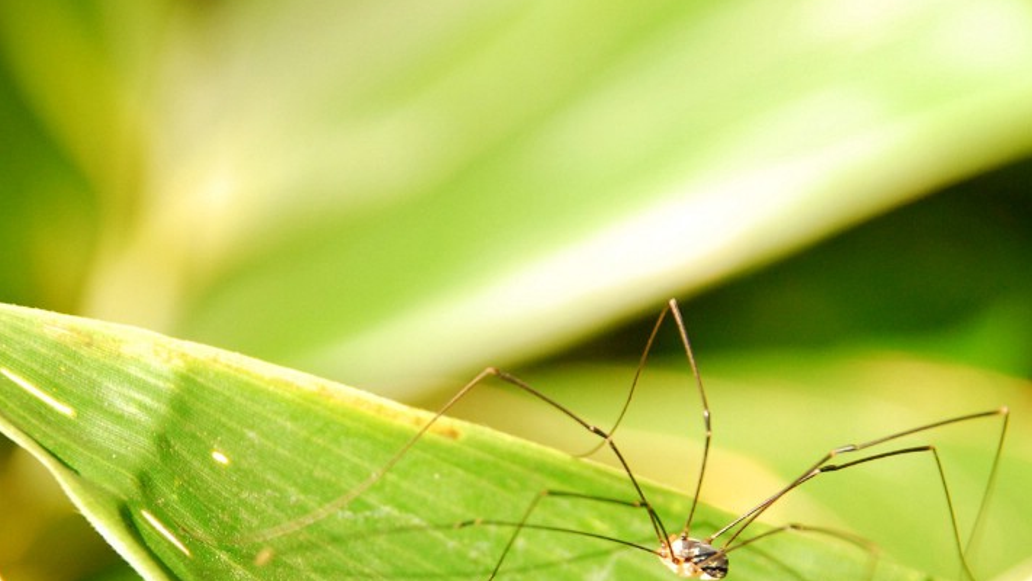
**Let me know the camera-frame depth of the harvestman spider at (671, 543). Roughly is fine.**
roughly 11 cm

